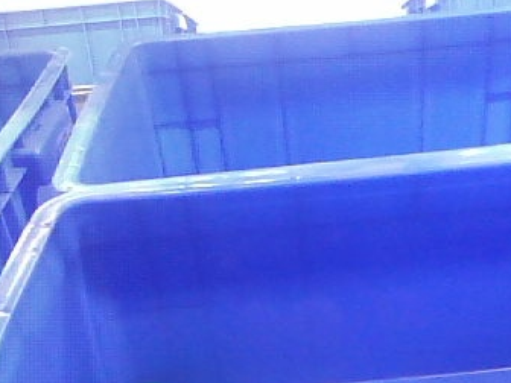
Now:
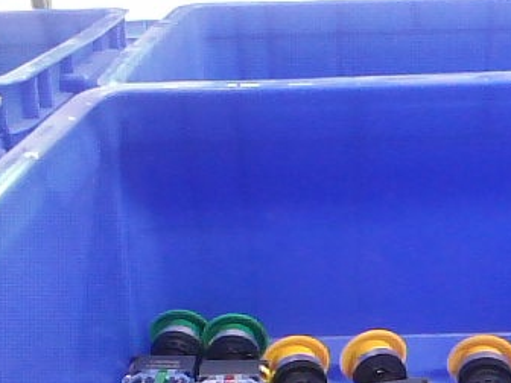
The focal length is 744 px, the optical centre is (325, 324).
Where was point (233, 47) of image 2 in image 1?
[176, 82]
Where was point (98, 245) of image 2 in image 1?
[70, 353]
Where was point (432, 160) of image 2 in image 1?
[371, 238]
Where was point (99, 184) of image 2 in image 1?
[66, 295]
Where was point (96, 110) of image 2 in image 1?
[57, 226]
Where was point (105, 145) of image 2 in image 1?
[68, 254]
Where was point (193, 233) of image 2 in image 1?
[156, 314]
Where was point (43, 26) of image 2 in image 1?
out of view
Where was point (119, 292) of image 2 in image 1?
out of view
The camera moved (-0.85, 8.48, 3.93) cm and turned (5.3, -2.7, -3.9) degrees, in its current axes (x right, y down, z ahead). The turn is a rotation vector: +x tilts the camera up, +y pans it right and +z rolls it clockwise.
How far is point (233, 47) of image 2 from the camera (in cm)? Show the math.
In image 1: (176, 82)
Lens distortion: small
With the camera's turn undone = (176, 82) rotated by (-5.3, 2.7, 3.9) degrees = (229, 150)
Parallax in y = 150 - 47 = 103 px
Pixels from centre = 150 - 324 = -174 px
Depth = (focal length * move down - pixels from centre * move ahead) / parallax = (744 * 8.48 - (-174) * 3.93) / 103 = (6309.12 - (-683.82)) / 103 = 6992.94 / 103 = 67.9 cm
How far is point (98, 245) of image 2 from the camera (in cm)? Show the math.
In image 1: (70, 353)
Lens distortion: small
With the camera's turn undone = (70, 353) rotated by (-5.3, 2.7, 3.9) degrees = (103, 405)
Parallax in y = 405 - 245 = 160 px
Pixels from centre = 405 - 324 = 81 px
Depth = (focal length * move down - pixels from centre * move ahead) / parallax = (744 * 8.48 - 81 * 3.93) / 160 = (6309.12 - 318.33) / 160 = 5990.79 / 160 = 37.4 cm
